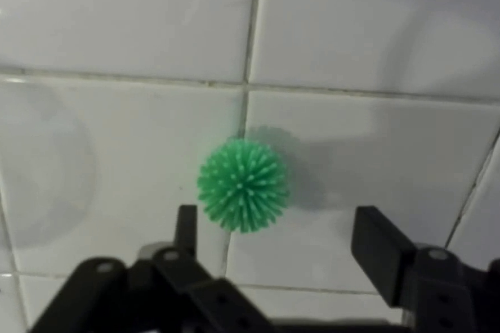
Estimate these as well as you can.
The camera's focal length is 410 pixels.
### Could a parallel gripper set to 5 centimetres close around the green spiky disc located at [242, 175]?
yes

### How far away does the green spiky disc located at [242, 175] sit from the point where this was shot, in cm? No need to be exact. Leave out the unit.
17

